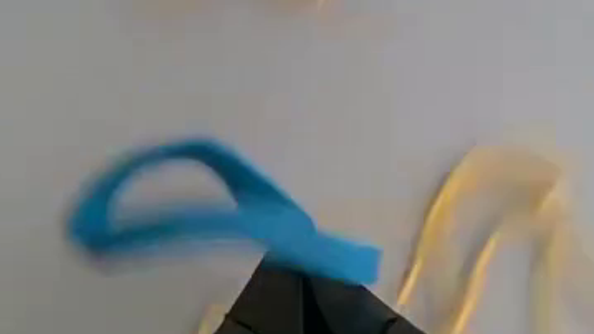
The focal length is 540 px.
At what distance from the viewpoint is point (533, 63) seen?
0.614 feet

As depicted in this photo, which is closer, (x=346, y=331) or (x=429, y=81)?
(x=346, y=331)

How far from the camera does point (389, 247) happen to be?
0.180 meters

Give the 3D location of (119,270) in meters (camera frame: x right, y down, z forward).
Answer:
(-0.059, 0.035, 0.174)

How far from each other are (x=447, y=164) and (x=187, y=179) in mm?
86

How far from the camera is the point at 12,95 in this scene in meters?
0.176

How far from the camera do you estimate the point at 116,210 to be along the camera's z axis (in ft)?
0.576

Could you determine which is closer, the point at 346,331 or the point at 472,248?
the point at 346,331

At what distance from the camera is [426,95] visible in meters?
0.184

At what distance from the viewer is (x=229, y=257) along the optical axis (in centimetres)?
17.7

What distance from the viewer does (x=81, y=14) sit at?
7.06 inches

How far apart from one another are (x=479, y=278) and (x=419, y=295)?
20 millimetres

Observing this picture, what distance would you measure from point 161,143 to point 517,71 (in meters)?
0.121

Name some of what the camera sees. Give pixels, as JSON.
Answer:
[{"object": "blue rubber band", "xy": [189, 212]}]

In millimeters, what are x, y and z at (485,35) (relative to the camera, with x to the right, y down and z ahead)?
(62, -44, 187)

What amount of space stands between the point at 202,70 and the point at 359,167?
0.203 ft

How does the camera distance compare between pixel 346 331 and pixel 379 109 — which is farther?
pixel 379 109

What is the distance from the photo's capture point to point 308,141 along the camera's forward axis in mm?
181
